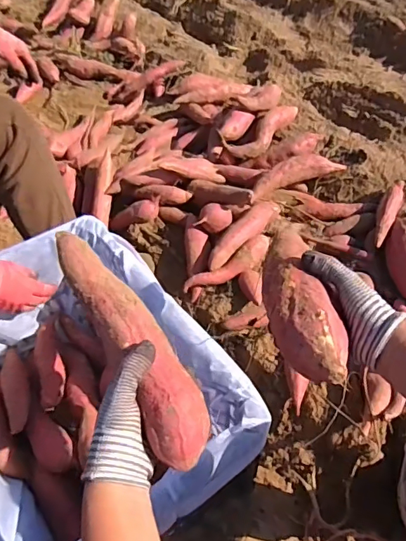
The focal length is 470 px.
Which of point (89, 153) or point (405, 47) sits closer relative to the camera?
point (89, 153)

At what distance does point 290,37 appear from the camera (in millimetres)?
1780

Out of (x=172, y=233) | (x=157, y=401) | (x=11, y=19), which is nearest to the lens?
(x=157, y=401)

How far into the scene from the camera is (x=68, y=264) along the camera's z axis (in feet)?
1.575

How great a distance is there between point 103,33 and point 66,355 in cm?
132.4

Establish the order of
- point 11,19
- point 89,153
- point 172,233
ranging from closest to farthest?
1. point 172,233
2. point 89,153
3. point 11,19

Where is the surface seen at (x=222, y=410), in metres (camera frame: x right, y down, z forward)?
(0.029, 0.204, 0.676)

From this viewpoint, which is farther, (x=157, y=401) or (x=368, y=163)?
(x=368, y=163)

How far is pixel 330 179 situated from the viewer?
1196 mm

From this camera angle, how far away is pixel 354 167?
3.836 ft

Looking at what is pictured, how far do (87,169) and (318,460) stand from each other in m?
0.910

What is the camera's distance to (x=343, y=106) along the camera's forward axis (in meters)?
1.417

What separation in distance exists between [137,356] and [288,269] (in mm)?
170

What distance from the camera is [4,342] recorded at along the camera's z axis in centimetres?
93.6

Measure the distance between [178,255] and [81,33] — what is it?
3.737 feet

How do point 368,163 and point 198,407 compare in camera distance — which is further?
point 368,163

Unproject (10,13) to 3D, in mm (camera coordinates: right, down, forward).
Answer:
(-771, -1042, 2091)

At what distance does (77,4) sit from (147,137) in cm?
86.7

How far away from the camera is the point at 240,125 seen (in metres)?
1.254

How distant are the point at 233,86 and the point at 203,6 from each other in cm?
58.9

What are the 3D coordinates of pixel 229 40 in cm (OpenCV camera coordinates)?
(10.3, -80.8, 171.7)

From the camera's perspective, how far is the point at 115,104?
62.06 inches

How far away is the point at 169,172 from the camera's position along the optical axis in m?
1.193
